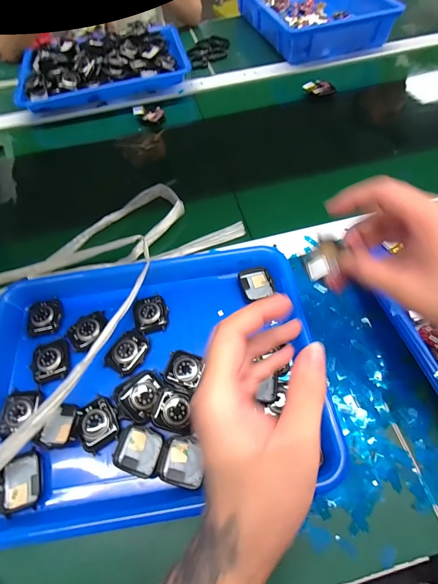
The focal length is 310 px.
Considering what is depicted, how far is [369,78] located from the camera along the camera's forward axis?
666 millimetres

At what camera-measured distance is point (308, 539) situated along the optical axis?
252 millimetres

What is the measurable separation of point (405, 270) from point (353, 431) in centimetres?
16.4

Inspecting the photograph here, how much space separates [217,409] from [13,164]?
0.861m

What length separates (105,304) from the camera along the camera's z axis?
36.4 centimetres

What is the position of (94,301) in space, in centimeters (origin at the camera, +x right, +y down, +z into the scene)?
(-15.0, 1.1, 36.9)

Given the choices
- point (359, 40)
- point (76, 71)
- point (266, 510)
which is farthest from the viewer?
point (359, 40)

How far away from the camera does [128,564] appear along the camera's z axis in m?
0.268

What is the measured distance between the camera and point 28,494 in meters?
0.271

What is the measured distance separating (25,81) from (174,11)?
1.325 feet

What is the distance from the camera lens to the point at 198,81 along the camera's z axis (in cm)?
61.3

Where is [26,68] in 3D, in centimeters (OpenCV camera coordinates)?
(-38.1, -44.3, 60.9)

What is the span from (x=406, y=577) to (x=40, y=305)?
49.7 centimetres

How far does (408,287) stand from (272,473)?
0.152 m

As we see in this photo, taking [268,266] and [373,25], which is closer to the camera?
[268,266]

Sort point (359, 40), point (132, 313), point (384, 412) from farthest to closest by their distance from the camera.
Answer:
point (359, 40) → point (132, 313) → point (384, 412)

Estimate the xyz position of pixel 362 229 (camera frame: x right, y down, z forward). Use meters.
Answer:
(0.121, -0.053, 0.260)

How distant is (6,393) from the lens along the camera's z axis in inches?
12.37

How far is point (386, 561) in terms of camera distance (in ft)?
0.796

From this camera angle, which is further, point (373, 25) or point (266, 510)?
point (373, 25)

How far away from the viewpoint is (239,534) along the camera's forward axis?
0.151m

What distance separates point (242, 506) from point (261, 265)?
258mm

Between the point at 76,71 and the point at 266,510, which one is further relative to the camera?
the point at 76,71
